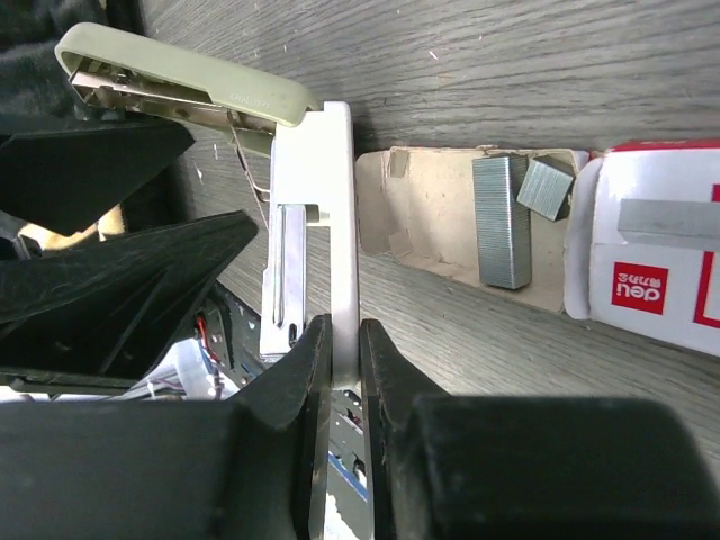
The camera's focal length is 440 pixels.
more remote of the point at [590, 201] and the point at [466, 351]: point at [466, 351]
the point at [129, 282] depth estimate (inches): 6
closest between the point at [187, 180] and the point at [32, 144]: point at [32, 144]
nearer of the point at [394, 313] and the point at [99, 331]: point at [99, 331]
